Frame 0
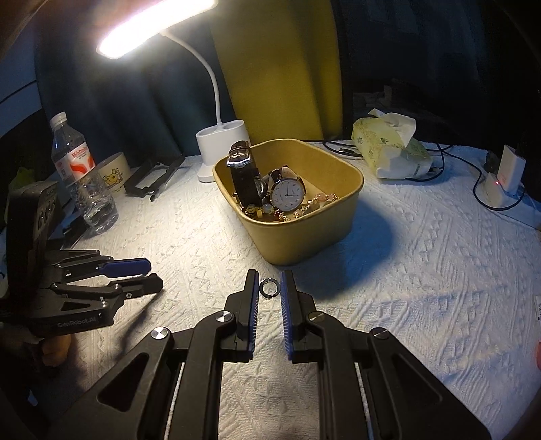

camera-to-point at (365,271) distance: 6 in.
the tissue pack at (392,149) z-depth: 8 in.
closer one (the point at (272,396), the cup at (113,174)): The point at (272,396).
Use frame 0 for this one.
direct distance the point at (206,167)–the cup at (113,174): 9 in.
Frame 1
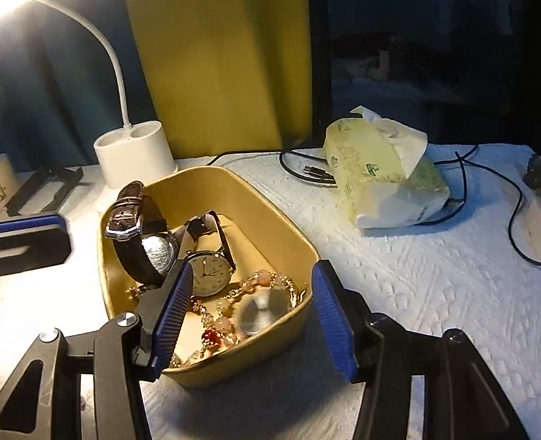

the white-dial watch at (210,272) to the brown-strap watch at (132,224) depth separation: 1 in.
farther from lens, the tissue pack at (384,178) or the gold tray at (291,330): The tissue pack.
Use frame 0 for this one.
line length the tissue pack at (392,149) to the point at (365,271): 6 in.
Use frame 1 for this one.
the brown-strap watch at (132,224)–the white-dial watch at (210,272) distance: 2 in.
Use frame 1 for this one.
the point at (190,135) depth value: 13 in.
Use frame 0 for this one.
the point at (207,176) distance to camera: 13 in.
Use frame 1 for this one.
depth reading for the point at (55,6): 5 in.
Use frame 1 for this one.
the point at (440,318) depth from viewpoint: 6 in.
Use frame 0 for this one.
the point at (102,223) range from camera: 11 in.
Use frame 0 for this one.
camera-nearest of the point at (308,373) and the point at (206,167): The point at (308,373).
